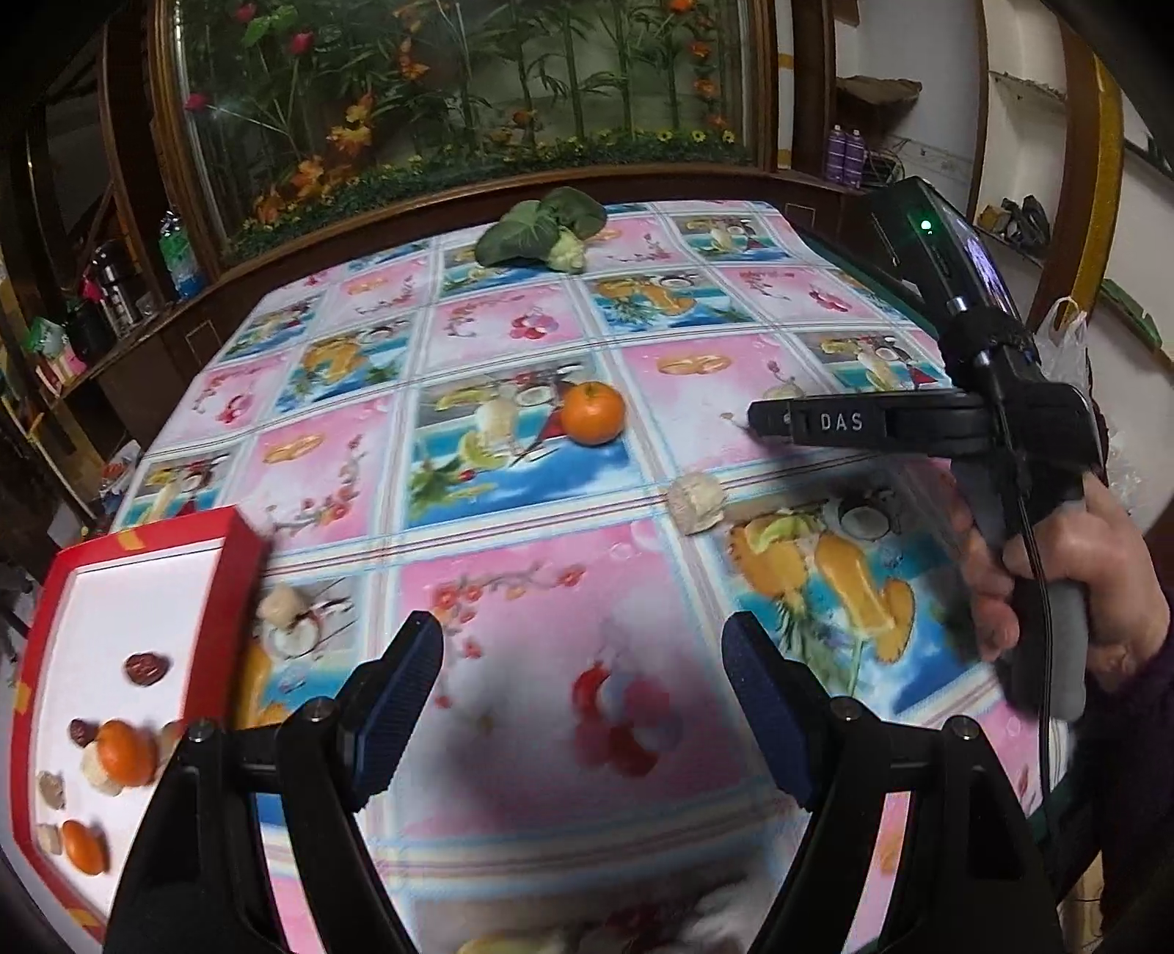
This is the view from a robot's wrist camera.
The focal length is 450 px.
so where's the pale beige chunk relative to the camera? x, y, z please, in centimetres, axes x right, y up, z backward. 4.9, -0.2, -19.0
